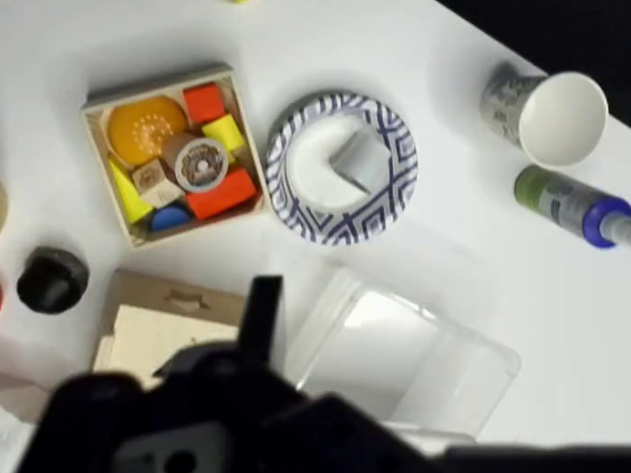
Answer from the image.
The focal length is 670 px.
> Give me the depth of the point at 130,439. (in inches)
Approximately 4.1 inches
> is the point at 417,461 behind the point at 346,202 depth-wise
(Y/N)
N
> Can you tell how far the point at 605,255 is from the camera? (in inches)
Approximately 30.7 inches
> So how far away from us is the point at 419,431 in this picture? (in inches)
Approximately 26.6 inches
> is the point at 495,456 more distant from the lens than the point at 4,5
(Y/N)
N
